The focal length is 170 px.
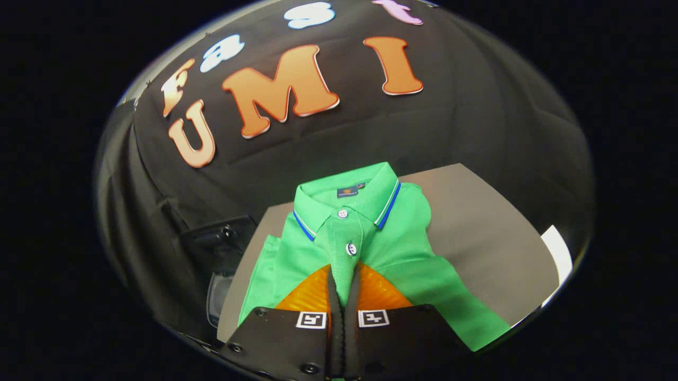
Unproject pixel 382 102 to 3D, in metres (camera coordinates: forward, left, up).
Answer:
(0.539, -0.142, 0.399)

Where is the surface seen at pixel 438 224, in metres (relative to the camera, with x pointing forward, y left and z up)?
(0.197, -0.123, -0.039)

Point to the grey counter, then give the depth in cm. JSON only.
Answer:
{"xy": [487, 222], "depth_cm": 16.5}

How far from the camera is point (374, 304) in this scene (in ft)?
0.261

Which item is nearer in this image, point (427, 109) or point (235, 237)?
point (235, 237)

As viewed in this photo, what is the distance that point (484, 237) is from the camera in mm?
151

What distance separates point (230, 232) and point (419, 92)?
2.749 ft

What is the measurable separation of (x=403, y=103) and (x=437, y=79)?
223 millimetres

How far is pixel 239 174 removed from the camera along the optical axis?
26.17 inches

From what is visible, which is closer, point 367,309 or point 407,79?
point 367,309

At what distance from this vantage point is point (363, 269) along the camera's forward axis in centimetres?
12.7

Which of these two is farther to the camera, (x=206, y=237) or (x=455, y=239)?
(x=206, y=237)

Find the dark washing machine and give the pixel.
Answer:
(217, 248)

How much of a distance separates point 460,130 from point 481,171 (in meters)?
0.316

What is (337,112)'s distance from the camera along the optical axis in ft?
1.822

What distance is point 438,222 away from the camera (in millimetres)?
200

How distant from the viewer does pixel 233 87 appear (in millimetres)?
436

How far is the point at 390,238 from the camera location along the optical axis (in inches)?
6.53

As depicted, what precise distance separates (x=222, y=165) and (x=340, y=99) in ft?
1.932
